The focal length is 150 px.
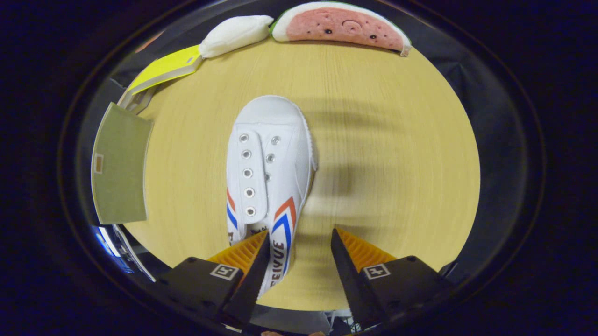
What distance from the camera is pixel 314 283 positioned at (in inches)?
5.33

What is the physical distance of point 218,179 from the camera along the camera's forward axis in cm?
16.2

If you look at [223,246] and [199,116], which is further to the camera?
[199,116]

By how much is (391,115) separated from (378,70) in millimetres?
120

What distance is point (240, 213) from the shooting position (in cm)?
12.1

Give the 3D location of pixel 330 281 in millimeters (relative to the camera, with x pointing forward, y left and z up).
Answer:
(135, -33, -157)

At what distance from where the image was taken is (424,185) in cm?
14.8

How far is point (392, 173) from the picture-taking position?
0.154 m

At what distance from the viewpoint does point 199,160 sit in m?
0.169

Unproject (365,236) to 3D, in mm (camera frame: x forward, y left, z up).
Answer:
(144, -70, -84)

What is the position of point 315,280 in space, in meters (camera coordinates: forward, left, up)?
(0.136, -0.014, -0.153)

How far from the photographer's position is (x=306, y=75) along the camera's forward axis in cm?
17.8

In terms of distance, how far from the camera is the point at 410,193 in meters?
0.148

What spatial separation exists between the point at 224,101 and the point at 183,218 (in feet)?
0.701

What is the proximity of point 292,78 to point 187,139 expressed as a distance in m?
0.193

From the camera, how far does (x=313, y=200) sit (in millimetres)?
154

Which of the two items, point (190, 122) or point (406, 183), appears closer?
point (406, 183)

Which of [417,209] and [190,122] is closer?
[417,209]

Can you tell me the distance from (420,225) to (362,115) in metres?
0.183

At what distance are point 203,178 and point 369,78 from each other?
0.965ft

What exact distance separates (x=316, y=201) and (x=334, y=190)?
0.075 ft
